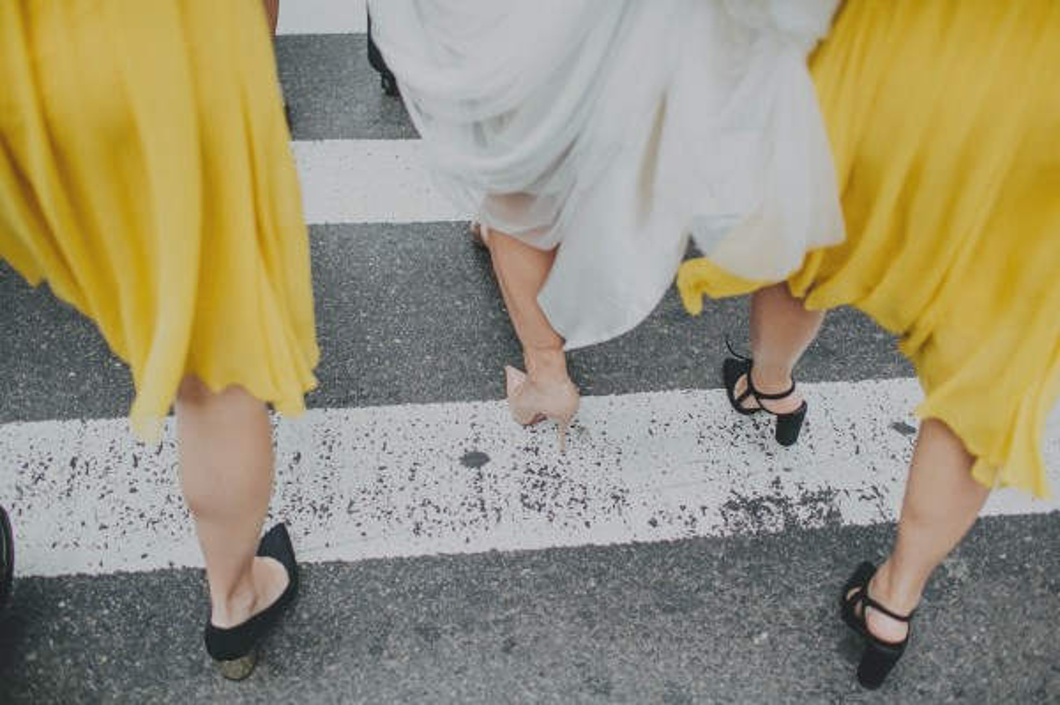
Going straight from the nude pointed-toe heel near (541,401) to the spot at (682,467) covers 0.8 feet.
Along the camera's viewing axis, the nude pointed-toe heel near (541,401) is 7.2 feet out.
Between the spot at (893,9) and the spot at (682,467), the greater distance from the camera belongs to the spot at (682,467).
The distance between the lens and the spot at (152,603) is 6.5 feet.
